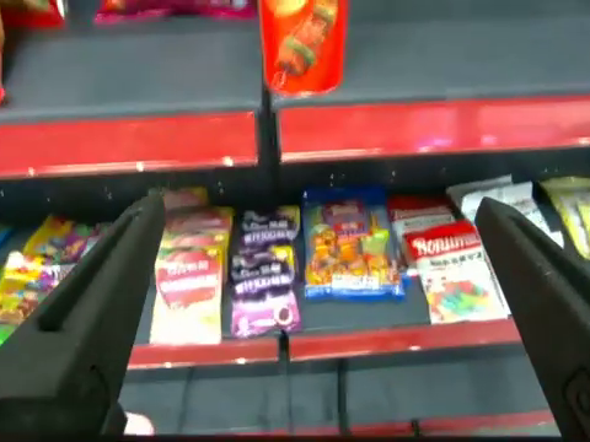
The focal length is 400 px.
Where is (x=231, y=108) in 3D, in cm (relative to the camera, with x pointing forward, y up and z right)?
(29.9, 8.4, -4.7)

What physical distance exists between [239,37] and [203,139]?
14.3 cm

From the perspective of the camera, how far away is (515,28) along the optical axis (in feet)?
1.244

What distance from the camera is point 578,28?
1.236 ft

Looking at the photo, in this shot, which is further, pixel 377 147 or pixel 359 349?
pixel 359 349

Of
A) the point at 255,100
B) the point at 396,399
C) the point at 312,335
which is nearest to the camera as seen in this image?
the point at 255,100

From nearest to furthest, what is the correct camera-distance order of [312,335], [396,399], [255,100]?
1. [255,100]
2. [312,335]
3. [396,399]

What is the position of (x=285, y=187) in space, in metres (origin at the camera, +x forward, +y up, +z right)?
(0.778, 0.065, -0.018)

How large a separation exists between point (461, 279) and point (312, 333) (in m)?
0.256

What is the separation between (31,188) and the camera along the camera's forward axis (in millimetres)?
723

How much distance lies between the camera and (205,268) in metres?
0.653

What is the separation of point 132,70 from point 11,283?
1.701ft

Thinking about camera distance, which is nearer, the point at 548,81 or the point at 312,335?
the point at 548,81

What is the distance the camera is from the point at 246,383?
94.2 cm

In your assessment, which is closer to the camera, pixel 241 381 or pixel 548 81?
pixel 548 81

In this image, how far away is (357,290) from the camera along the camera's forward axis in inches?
24.82

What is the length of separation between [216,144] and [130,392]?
2.726 ft

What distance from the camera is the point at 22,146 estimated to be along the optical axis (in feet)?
1.010

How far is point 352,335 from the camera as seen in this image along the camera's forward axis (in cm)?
62.1

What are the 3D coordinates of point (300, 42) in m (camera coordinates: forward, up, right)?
(0.281, 0.126, 0.004)

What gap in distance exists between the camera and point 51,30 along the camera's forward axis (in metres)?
0.419

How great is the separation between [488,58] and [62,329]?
0.366 m

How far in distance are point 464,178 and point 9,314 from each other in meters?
0.854
